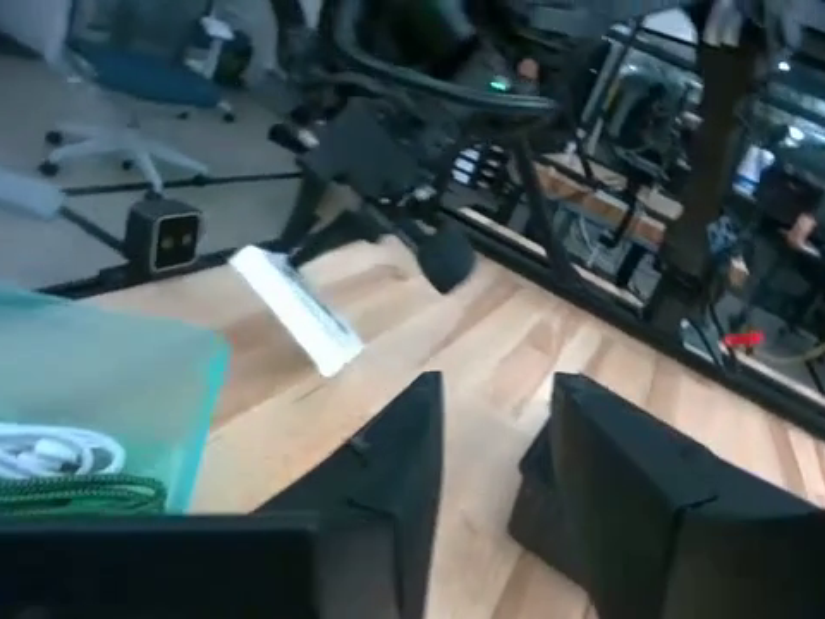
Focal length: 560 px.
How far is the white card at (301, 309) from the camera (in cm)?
31.2
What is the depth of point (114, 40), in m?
2.57
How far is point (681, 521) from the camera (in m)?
0.06
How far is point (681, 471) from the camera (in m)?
0.07
